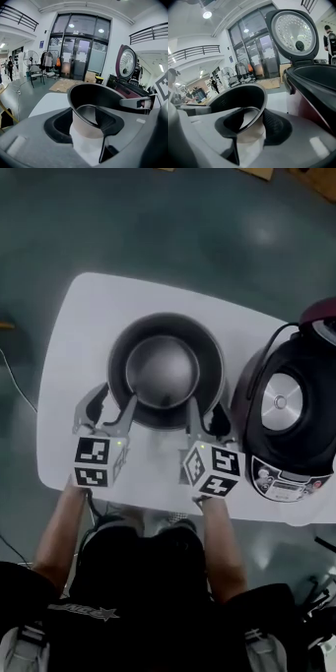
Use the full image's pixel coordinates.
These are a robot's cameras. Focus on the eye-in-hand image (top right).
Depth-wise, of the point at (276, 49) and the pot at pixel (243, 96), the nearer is the pot at pixel (243, 96).
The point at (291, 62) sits 17 centimetres from the camera.
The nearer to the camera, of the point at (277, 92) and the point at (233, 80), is the point at (277, 92).
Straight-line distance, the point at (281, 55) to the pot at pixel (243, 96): 276 centimetres.
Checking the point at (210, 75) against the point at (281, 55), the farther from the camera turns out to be the point at (210, 75).
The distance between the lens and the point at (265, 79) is 287 centimetres.
